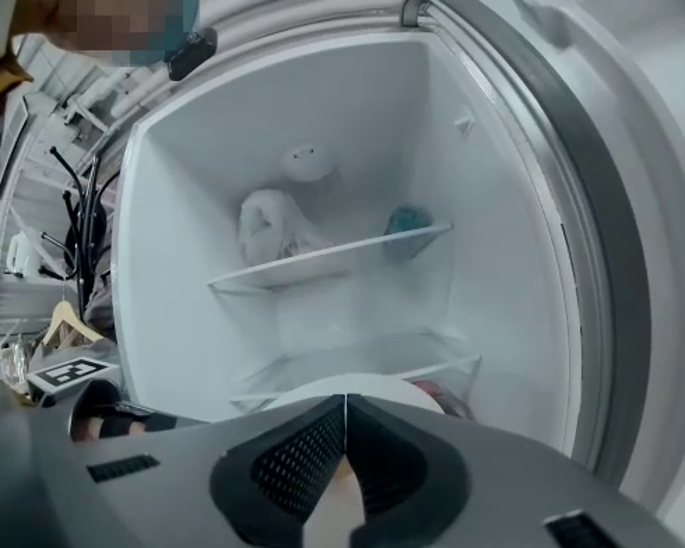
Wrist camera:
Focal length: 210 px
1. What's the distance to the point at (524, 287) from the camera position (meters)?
Approximately 0.173 m.
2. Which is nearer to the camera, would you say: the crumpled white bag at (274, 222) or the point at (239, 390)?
The point at (239, 390) sits closer.
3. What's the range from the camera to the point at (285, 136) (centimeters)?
Depth: 32.4 cm.
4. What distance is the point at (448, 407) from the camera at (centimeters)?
I'd say 29.5 cm.
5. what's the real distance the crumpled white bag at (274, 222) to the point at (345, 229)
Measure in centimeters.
Around 22.5 cm.
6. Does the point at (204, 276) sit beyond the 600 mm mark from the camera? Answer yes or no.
no
